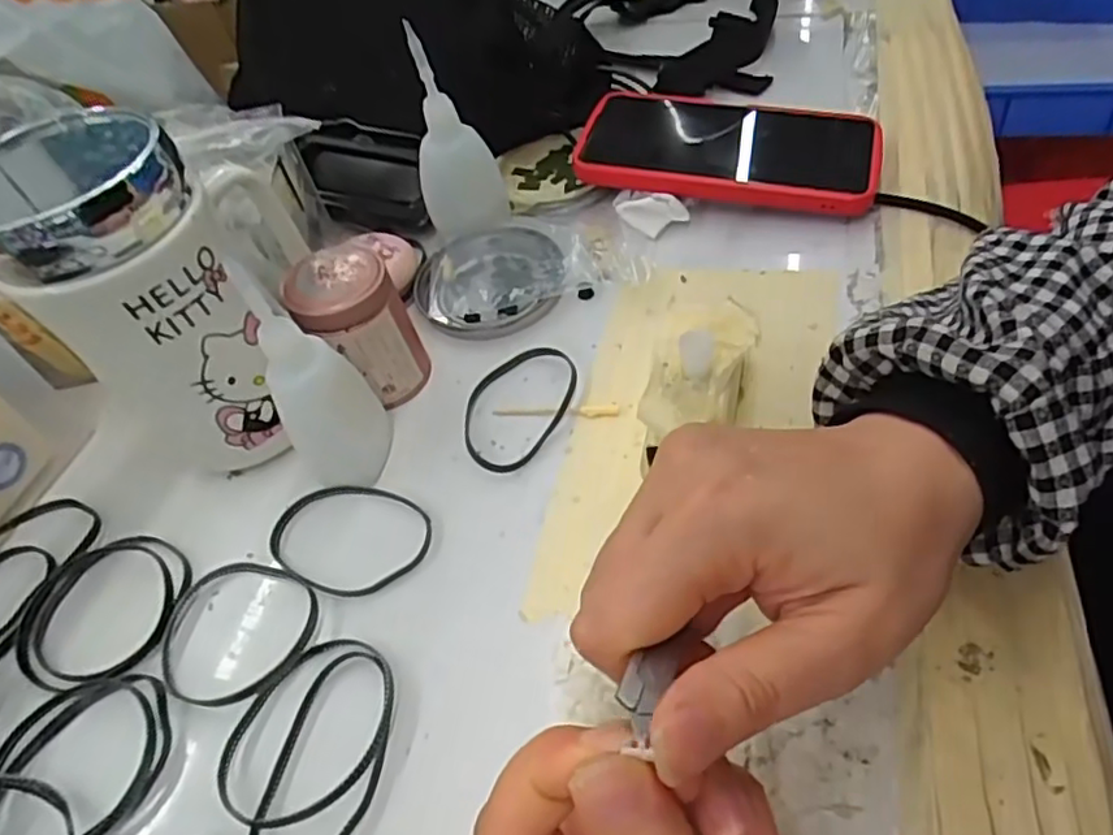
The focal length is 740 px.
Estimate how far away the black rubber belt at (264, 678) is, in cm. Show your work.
Edge pixels: (164, 633), (316, 633)
True size ~ 5.9 cm
Apparent size = 316 - 164 = 152 px
Depth = focal length * true size / apparent size = 740 * 5.9 / 152 = 28.7 cm
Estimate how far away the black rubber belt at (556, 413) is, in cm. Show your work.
Edge pixels: (562, 351), (475, 463)
True size ~ 6.6 cm
Apparent size = sqrt((562 - 475)**2 + (463 - 351)**2) = 142 px
Depth = focal length * true size / apparent size = 740 * 6.6 / 142 = 34.4 cm
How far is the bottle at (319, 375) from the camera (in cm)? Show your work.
Edge pixels: (223, 262), (377, 482)
True size ~ 10.7 cm
Apparent size = sqrt((377 - 223)**2 + (482 - 262)**2) = 269 px
Depth = focal length * true size / apparent size = 740 * 10.7 / 269 = 29.4 cm
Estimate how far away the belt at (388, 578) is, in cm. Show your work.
Edge pixels: (268, 539), (433, 539)
True size ~ 6.8 cm
Apparent size = 433 - 268 = 165 px
Depth = focal length * true size / apparent size = 740 * 6.8 / 165 = 30.5 cm
